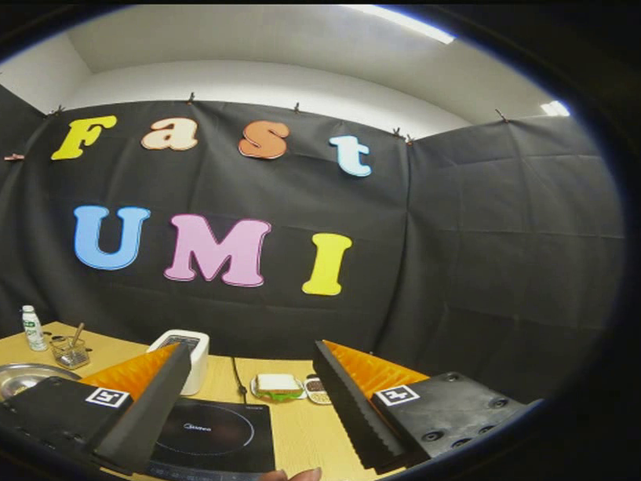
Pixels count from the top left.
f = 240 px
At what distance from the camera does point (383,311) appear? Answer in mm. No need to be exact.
982
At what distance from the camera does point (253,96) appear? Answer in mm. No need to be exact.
895
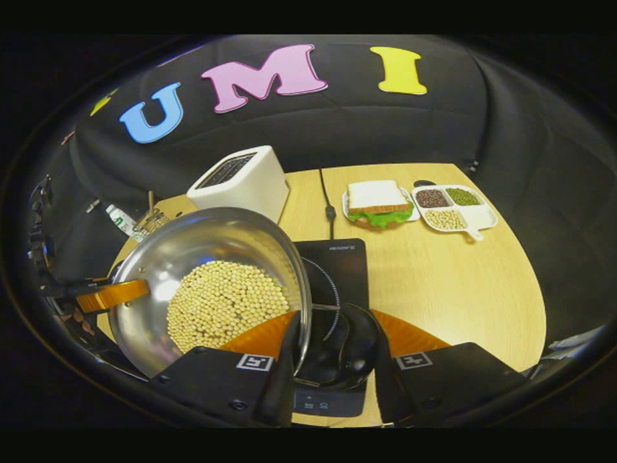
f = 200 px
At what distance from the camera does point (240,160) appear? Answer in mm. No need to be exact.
351
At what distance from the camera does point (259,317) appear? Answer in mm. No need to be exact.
173
